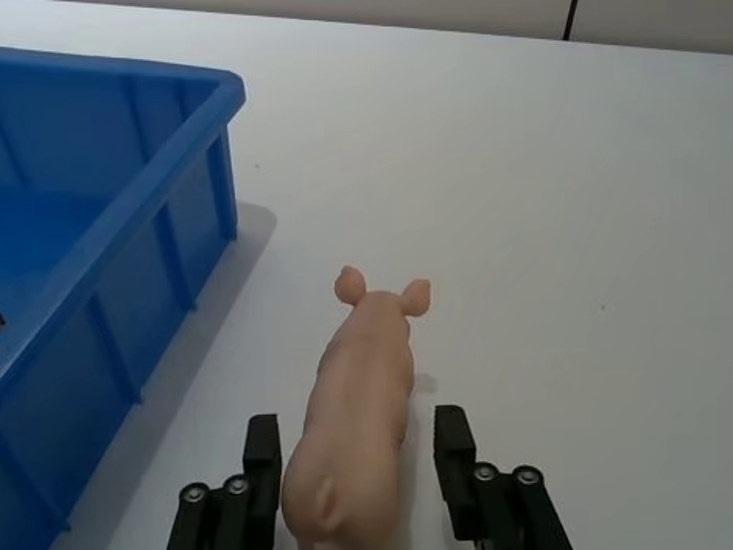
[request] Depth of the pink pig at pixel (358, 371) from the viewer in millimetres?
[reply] 165
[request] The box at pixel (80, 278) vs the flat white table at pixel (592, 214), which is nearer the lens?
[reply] box
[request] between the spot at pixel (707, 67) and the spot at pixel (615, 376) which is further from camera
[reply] spot at pixel (707, 67)
